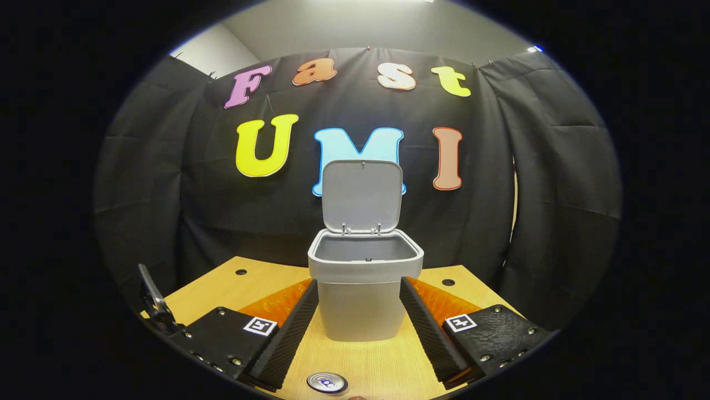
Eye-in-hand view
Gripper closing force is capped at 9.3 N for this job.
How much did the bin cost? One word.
Unknown
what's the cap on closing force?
The closing force is capped at 9.3 N.
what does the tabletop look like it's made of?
It looks like light-colored wood.
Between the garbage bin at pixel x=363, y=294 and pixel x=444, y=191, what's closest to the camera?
The garbage bin at pixel x=363, y=294.
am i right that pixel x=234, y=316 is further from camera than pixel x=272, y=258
No.
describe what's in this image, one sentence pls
A gripper's two jaws face a small grey bin with its lid open on a wooden table, with colorful letters spelling "Fast UMI" on a black curtain behind it.
